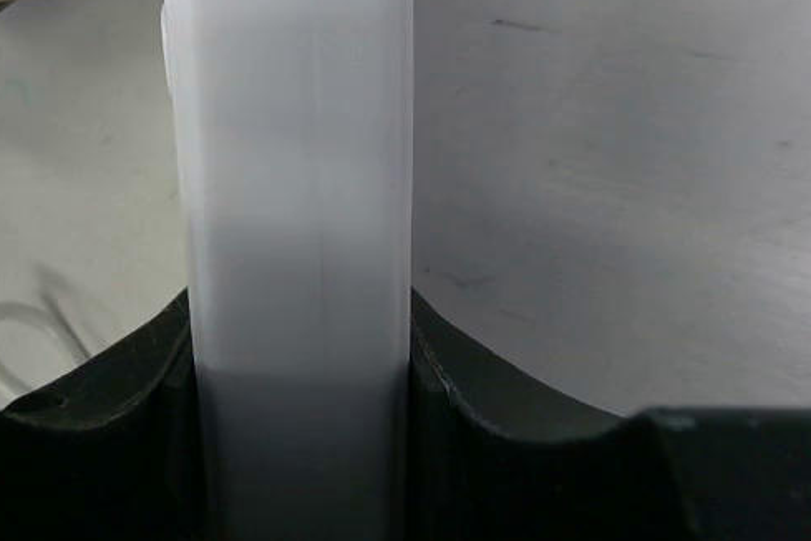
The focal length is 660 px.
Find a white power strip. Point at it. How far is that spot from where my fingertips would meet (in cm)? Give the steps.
Where the fingertips would meet: pixel (304, 281), depth ≈ 14.9 cm
White power strip: pixel (297, 93), depth ≈ 7.9 cm
Ahead = object depth - fingertip depth = 7.9 - 14.9 = -7.0 cm
Right of the fingertips ≈ 0.0 cm
Down from the fingertips ≈ -3.1 cm
Distance = √(ahead² + right² + down²) = √((-7.0)² + 0.0² + (-3.1)²) = 7.7 cm
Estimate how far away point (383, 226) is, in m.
0.08
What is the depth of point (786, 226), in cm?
11.6
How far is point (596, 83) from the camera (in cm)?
12.7
